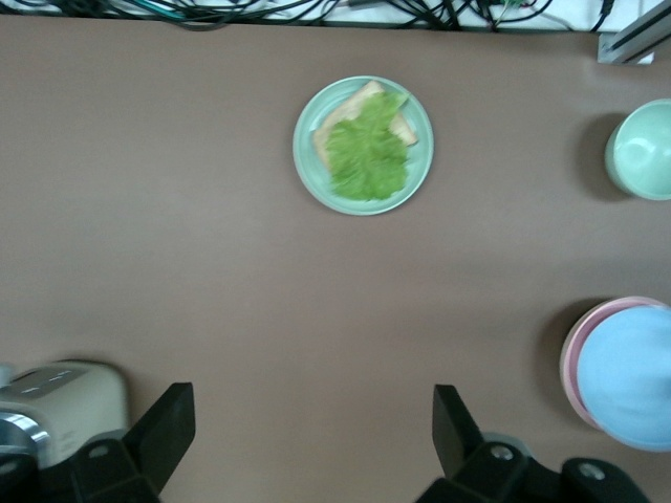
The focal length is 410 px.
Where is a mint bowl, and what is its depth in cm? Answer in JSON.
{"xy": [642, 149], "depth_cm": 59.7}
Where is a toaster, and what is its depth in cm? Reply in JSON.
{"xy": [58, 403], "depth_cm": 49.4}
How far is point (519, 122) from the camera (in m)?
0.611
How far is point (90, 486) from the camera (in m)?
0.088
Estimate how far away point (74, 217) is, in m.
0.616
